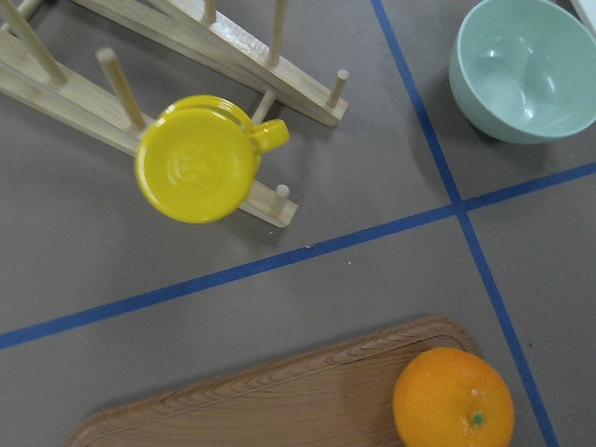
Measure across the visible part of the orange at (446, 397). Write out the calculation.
Actual span ≈ 7.0 cm
Opposite edges: (393, 397), (510, 397)
Span in pixels = 510 - 393 = 117 px
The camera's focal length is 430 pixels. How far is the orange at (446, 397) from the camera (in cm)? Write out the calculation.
Depth = focal length × actual span / span in pixels = 430 × 7.0 / 117 = 25.7 cm
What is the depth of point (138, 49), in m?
0.355
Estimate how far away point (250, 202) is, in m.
0.312
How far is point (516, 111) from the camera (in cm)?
38.0
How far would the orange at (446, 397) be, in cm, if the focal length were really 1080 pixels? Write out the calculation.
Depth = focal length × actual span / span in pixels = 1080 × 7.0 / 117 = 64.6 cm
